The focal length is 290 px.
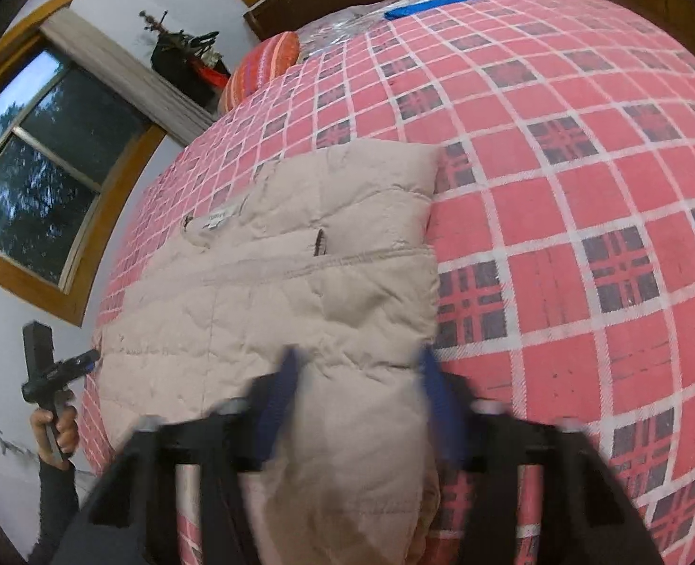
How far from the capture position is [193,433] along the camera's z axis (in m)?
0.072

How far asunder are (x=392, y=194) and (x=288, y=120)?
0.956 feet

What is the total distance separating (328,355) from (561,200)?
160 millimetres

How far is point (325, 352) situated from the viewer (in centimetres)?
14.1

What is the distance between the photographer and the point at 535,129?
0.158 meters

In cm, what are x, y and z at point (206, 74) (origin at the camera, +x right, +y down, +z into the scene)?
(-119.3, -170.9, 173.9)

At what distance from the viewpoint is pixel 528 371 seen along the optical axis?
115 millimetres

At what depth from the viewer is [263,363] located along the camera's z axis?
154mm

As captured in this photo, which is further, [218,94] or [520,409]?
[218,94]

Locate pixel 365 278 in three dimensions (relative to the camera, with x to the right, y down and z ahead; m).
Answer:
(0.009, -0.002, 0.145)

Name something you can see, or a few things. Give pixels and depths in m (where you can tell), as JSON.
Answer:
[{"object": "window", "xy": [41, 160]}, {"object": "red plaid bedspread", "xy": [572, 207], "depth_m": 0.128}, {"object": "striped pillow", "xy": [264, 70], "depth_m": 1.159}]

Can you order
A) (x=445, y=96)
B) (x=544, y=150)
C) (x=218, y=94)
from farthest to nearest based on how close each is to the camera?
(x=218, y=94), (x=445, y=96), (x=544, y=150)

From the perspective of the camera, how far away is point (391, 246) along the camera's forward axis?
0.152 metres

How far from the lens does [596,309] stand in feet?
0.344

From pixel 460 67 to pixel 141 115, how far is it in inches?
93.93

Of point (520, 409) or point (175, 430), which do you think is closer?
point (175, 430)

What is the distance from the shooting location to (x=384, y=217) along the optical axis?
16.2 centimetres

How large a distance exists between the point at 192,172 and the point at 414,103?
1.703ft
